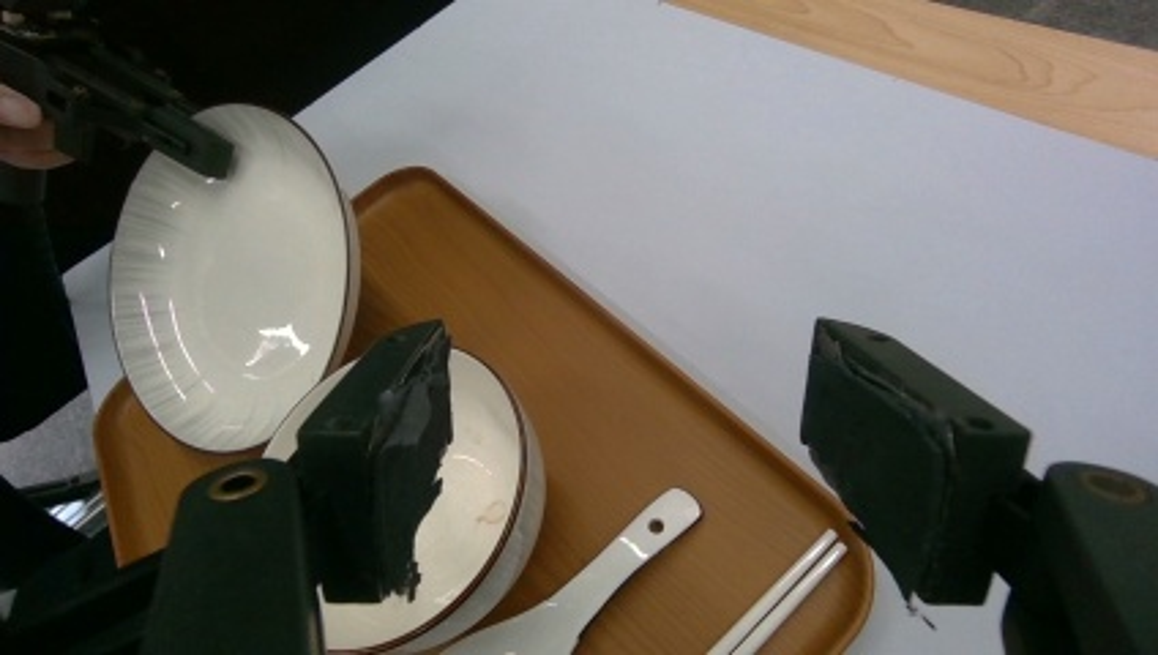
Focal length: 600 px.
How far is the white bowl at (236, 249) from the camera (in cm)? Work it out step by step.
True size ≈ 18.4 cm
Edge pixels: (234, 105), (234, 448)
Size in the image = 448 - 105 = 343 px
Depth = focal length · true size / size in the image = 600 · 18.4 / 343 = 32.2 cm
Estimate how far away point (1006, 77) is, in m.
0.34
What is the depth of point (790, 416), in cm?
25.4
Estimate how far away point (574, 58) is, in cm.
44.7
